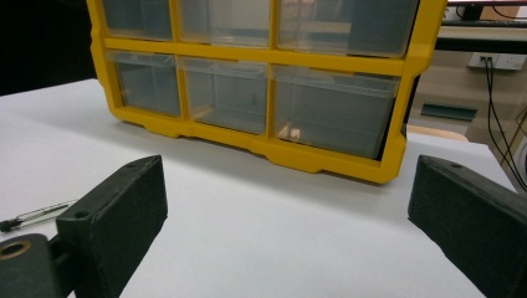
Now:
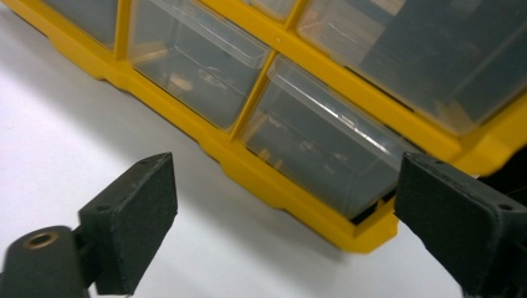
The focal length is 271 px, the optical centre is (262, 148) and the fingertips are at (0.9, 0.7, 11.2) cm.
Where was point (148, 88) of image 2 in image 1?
[206, 129]
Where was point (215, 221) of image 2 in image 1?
[277, 190]
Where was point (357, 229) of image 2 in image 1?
[381, 161]
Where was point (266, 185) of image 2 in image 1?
[304, 157]
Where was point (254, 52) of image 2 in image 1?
[259, 69]
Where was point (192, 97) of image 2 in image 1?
[234, 123]
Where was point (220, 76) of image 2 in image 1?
[250, 109]
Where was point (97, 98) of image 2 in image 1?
[178, 146]
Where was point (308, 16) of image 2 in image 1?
[282, 38]
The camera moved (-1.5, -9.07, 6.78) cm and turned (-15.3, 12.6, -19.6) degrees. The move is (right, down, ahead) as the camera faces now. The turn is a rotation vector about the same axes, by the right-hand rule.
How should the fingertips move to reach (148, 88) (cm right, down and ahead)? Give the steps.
Match in image 1: (206, 129)
Lens distortion: small
With the camera's turn undone = (206, 129) rotated by (15.3, -12.6, 19.6) degrees = (159, 18)
Disparity in y = 18 - 88 = -70 px
Pixels from centre = 18 - 148 = -130 px
Depth = (focal length * move down - pixels from centre * move ahead) / disparity = (271 * (-9.07) - (-130) * 6.78) / (-70) = (-2457.97 - (-881.4)) / (-70) = -1576.57 / (-70) = 22.5 cm
Right of the camera = (x - centre x) * depth / focal length = (148 - 262) * 22.5 / 271 = -9.5 cm
Down from the camera = (y - centre y) * depth / focal length = (88 - 148) * 22.5 / 271 = -5.0 cm
Offset = (right, down, depth) - fingertips = (-9.5, -5.0, 22.5) - (0.9, 0.7, 11.2) = (-10.4, -5.7, 11.3) cm
Would closing now pinch that exact spot? no
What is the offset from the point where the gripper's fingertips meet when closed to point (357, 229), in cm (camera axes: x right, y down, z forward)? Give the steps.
Match in image 1: (381, 161)
Lens distortion: small
With the camera's turn undone = (381, 161) rotated by (15.3, -12.6, 19.6) degrees = (318, 118)
Disparity in y = 118 - 229 = -111 px
Pixels from centre = 118 - 148 = -30 px
Depth = (focal length * move down - pixels from centre * move ahead) / disparity = (271 * (-9.07) - (-30) * 6.78) / (-111) = (-2457.97 - (-203.4)) / (-111) = -2254.57 / (-111) = 20.3 cm
Right of the camera = (x - centre x) * depth / focal length = (357 - 262) * 20.3 / 271 = 7.1 cm
Down from the camera = (y - centre y) * depth / focal length = (229 - 148) * 20.3 / 271 = 6.1 cm
Offset = (right, down, depth) - fingertips = (7.1, 6.1, 20.3) - (0.9, 0.7, 11.2) = (6.2, 5.4, 9.1) cm
Would closing now pinch that exact spot? no
